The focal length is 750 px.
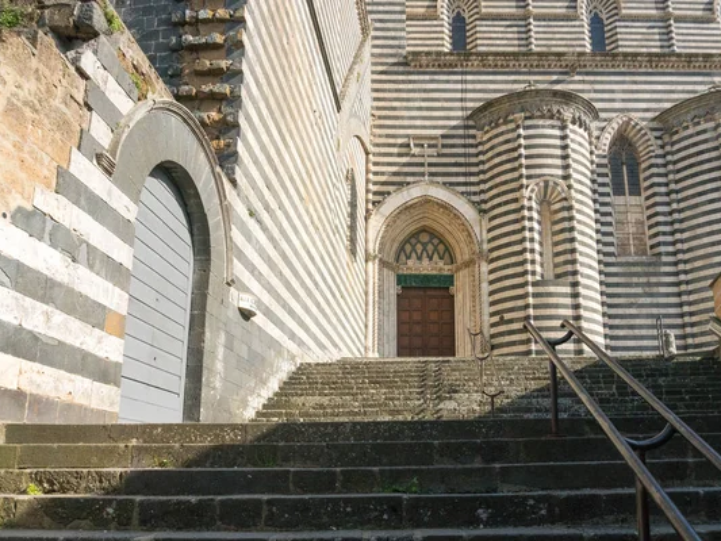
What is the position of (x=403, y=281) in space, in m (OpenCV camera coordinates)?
(1.16, 0.31, 19.91)

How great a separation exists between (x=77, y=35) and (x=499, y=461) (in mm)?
4715

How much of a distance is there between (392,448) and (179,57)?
6611mm

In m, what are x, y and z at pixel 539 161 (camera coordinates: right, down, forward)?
(4.38, -2.67, 18.25)

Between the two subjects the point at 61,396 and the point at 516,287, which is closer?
the point at 61,396

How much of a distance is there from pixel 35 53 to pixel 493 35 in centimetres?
1861

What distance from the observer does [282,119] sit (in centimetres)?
1123

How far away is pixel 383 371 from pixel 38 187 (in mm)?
7157

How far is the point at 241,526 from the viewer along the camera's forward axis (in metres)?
3.99

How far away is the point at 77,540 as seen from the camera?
3615 mm

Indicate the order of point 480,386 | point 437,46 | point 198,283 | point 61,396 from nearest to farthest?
point 61,396 < point 198,283 < point 480,386 < point 437,46

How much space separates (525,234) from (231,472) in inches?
571

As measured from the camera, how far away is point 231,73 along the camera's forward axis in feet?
30.2

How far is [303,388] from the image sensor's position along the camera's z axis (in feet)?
35.6

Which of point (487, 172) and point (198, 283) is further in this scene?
point (487, 172)

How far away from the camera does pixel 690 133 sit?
19.5m

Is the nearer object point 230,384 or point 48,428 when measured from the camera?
point 48,428

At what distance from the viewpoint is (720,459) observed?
2663 mm

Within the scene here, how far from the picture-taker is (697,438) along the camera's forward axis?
2823 mm

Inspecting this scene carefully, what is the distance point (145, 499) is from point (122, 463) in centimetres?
76

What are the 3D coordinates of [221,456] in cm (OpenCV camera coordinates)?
(-89, 119, 479)

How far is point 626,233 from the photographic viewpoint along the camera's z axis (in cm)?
1988

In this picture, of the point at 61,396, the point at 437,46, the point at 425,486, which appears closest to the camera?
the point at 425,486
